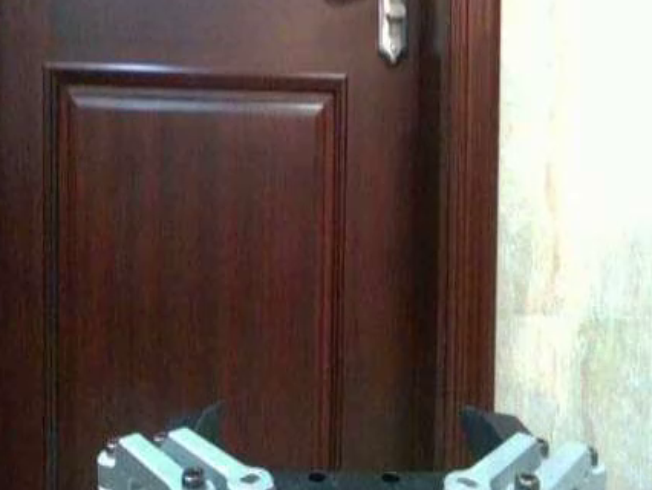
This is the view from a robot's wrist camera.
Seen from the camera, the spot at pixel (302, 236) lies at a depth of 30.2 in.
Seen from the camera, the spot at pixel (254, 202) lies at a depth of 29.9 in.
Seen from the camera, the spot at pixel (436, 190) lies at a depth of 27.6 in.
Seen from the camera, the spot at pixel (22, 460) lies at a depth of 28.9 in.
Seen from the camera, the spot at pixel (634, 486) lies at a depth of 27.6 in.
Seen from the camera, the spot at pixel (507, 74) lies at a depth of 27.1 in.
